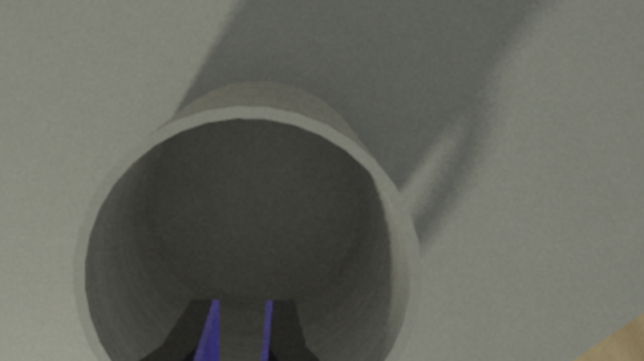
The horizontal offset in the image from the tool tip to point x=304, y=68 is 1.4cm to the right.
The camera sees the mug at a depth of 29.2cm.
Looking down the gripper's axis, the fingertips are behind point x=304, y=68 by 14.6cm.
